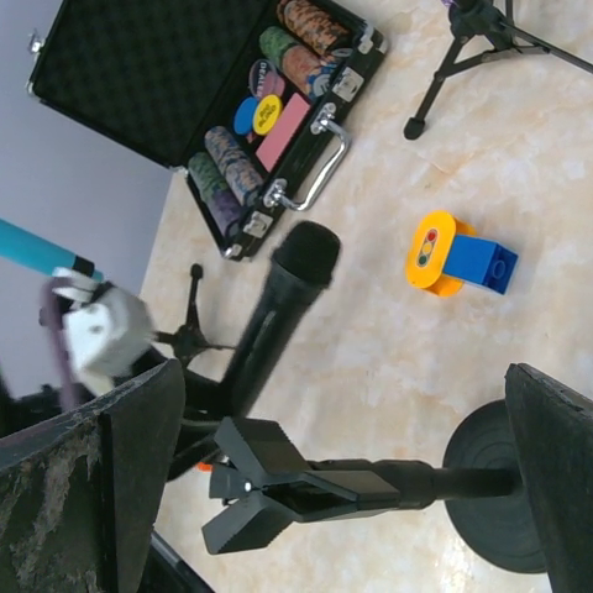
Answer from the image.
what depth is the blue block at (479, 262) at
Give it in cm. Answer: 38.0 cm
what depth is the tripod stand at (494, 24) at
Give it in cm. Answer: 39.1 cm
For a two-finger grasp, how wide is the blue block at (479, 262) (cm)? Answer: 3.1 cm
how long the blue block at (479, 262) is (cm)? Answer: 4.8 cm
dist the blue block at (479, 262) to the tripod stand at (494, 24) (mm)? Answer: 177 mm
